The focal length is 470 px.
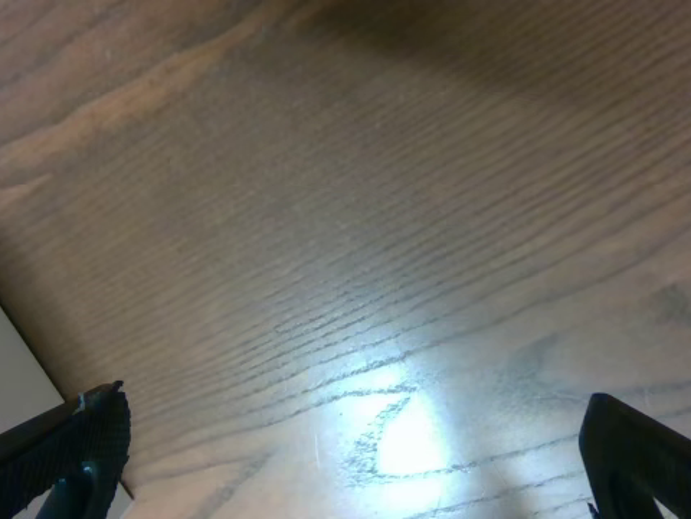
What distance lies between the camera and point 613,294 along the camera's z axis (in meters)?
0.21

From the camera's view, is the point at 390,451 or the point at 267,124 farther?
the point at 390,451

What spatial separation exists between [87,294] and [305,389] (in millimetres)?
127

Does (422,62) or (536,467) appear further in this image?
(536,467)

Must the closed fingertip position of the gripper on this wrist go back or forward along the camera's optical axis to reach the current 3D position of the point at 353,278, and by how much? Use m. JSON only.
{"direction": "forward", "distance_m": 0.134}

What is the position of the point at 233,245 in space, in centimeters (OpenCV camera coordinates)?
(-5.5, -0.7, 23.3)

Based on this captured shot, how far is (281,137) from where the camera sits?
0.716ft

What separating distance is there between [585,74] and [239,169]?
15.9 cm

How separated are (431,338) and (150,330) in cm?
14.8

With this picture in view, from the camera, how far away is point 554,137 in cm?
20.3

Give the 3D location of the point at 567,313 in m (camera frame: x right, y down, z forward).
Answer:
(0.106, 0.026, 0.220)

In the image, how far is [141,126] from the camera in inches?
8.87

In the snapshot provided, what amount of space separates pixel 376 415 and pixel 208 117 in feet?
0.56

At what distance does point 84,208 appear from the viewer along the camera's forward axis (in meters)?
0.24

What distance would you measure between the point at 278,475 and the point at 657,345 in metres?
0.21

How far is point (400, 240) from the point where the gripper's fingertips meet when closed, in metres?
0.14

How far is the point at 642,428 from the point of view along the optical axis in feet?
0.25

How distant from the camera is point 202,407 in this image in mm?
256

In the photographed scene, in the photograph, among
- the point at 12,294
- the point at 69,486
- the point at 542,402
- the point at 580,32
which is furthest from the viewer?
the point at 12,294

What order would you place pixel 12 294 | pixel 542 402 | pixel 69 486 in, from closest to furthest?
pixel 69 486 → pixel 542 402 → pixel 12 294

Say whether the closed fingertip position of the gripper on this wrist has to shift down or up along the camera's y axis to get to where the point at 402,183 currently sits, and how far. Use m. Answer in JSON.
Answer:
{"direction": "up", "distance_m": 0.069}

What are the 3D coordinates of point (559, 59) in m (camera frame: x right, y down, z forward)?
(0.091, -0.085, 0.196)

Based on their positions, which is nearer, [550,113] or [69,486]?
[69,486]

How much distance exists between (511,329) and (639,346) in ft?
0.20

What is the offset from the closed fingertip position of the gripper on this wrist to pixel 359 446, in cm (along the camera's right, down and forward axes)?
(0.7, 6.6, 15.5)

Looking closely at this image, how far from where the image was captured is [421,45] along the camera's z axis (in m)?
0.20

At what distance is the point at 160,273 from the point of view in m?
0.24
